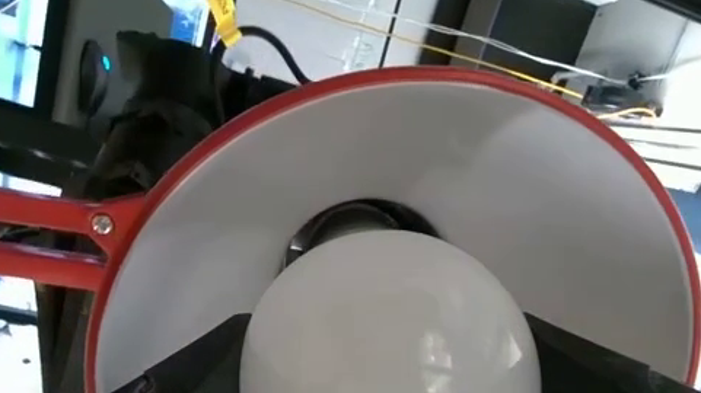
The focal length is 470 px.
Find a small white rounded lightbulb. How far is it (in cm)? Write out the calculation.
Pixel: (389, 358)
Edge pixels: (241, 371), (539, 371)
Size in pixels = 539 - 241 = 298 px
Real size: about 5.5 cm
Depth = focal length * real size / size in pixels = 470 * 5.5 / 298 = 8.7 cm
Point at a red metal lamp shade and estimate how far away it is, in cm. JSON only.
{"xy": [229, 207], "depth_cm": 12.0}
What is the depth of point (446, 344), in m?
0.081
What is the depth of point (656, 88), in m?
2.375
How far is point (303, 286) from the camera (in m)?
0.089
